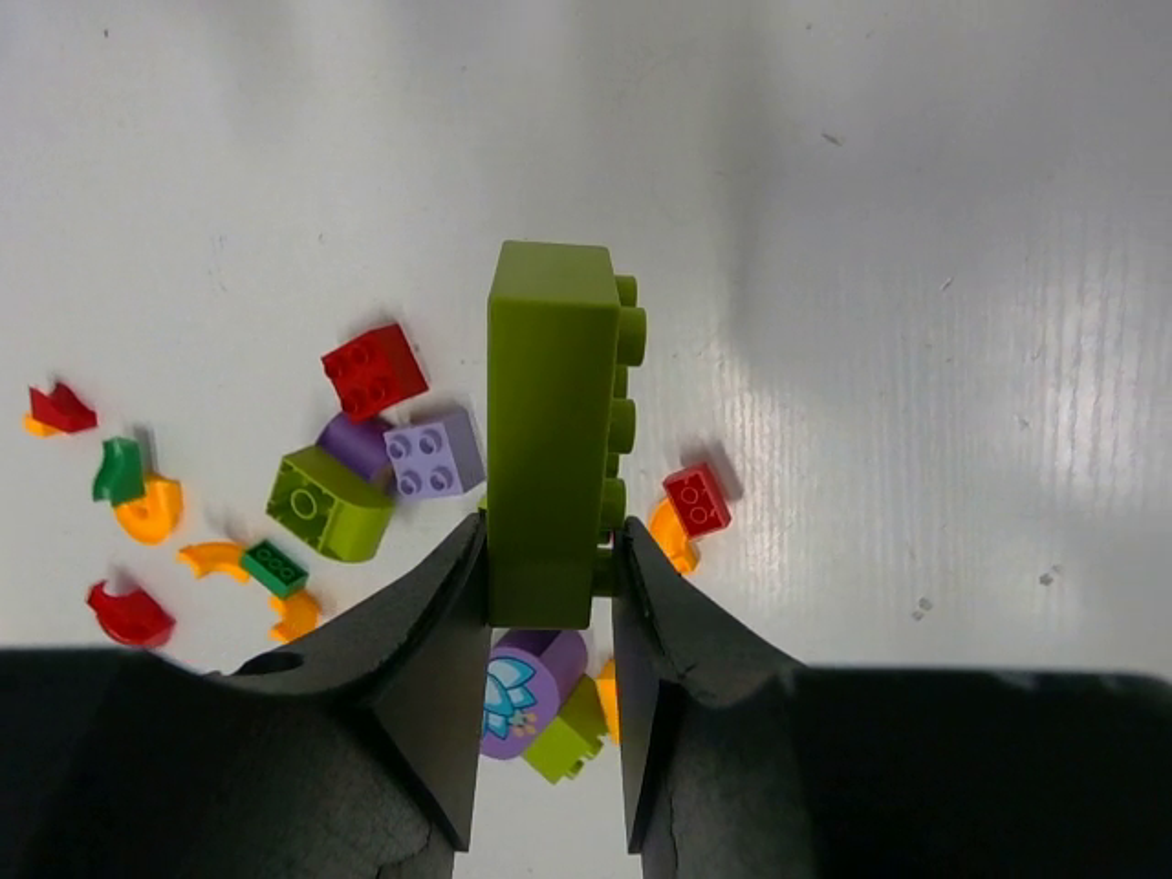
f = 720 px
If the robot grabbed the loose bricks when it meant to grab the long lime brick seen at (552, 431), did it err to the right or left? Left.
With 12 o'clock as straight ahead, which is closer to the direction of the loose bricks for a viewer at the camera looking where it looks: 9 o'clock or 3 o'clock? 9 o'clock.
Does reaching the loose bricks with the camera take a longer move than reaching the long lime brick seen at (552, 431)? Yes.
